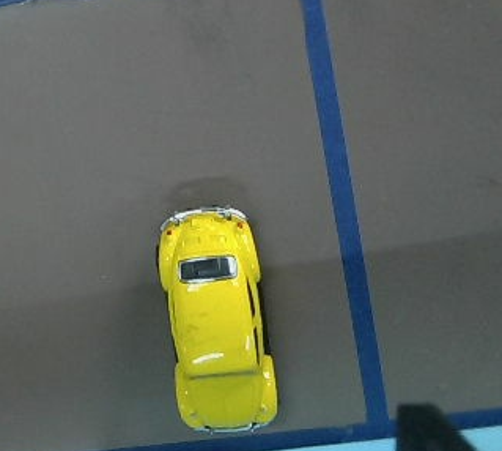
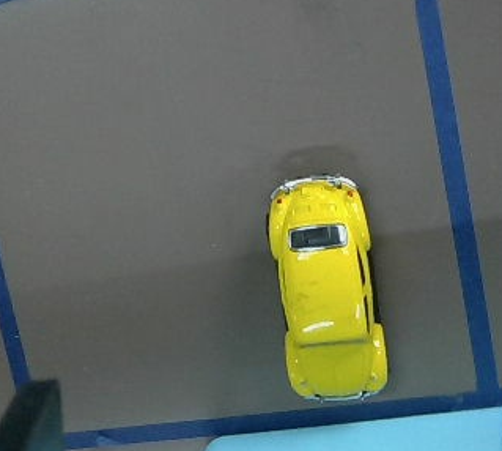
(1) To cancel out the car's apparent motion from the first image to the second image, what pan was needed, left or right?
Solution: Right.
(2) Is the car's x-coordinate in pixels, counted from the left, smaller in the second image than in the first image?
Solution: No.
